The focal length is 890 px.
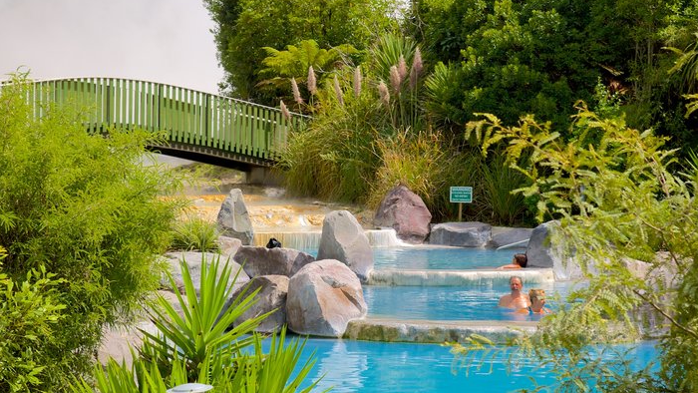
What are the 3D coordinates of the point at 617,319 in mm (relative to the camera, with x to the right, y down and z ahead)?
(676, 310, 2216)

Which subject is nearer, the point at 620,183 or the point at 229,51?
the point at 620,183

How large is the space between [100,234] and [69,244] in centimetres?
17

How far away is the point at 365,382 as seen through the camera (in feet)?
19.0

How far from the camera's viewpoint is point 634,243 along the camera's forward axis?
7.12ft

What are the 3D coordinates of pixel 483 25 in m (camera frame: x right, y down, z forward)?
(2.45, -3.13, 16.24)

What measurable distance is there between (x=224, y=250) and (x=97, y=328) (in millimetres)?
5513

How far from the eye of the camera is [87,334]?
13.1 ft

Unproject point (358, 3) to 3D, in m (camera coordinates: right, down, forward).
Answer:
(0.27, -5.54, 25.57)

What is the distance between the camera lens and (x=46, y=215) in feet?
12.4

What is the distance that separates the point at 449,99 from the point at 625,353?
14.2 m

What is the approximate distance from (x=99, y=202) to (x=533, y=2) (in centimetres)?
1315

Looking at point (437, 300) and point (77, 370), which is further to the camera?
point (437, 300)

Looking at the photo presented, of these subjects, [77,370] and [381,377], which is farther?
[381,377]

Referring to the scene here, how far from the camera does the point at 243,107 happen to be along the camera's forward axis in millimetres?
20237

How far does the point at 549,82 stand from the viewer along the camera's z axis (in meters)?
15.3

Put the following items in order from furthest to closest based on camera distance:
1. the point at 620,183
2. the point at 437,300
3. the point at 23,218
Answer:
1. the point at 437,300
2. the point at 23,218
3. the point at 620,183

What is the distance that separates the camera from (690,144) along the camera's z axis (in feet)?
48.9

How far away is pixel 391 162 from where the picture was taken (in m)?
15.7

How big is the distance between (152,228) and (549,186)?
2.30m

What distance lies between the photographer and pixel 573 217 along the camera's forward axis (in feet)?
7.19

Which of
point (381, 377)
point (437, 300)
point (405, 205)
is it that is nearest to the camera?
point (381, 377)

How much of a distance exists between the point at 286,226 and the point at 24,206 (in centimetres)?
1031
